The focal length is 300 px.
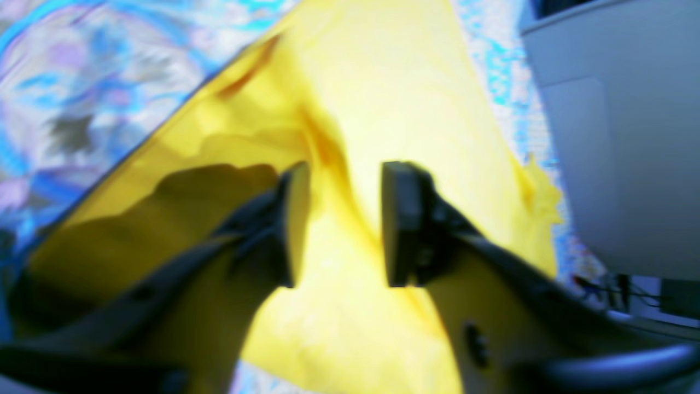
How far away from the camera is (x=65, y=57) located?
11.1cm

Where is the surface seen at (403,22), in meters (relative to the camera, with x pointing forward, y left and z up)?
(0.272, -0.043, 0.163)

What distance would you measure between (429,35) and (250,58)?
21.0cm

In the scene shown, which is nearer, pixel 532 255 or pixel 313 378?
pixel 313 378

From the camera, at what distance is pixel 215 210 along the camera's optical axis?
0.455 ft

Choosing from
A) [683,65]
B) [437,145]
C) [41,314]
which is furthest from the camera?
[683,65]

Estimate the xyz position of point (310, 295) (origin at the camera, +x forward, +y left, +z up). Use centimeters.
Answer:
(18.4, 2.8, -5.9)

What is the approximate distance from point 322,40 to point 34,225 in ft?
0.589

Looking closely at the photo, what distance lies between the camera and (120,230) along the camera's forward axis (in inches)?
4.52

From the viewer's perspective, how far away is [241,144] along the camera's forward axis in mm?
155

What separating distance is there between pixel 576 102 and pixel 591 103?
0.024 m

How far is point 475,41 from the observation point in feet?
1.247

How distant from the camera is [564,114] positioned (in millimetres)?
580

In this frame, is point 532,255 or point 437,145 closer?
point 437,145

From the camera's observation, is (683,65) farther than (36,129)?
Yes

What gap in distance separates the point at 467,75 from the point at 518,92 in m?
0.191

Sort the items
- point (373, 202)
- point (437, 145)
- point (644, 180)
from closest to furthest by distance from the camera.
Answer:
point (373, 202)
point (437, 145)
point (644, 180)

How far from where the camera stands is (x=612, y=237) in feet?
2.506

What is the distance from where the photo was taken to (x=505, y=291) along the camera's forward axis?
0.062 metres

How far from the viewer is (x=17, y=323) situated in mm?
93

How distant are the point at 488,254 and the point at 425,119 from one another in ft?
0.794

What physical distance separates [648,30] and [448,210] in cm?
60.1

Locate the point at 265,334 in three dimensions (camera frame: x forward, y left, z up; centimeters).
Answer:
(16.1, 4.9, -7.3)
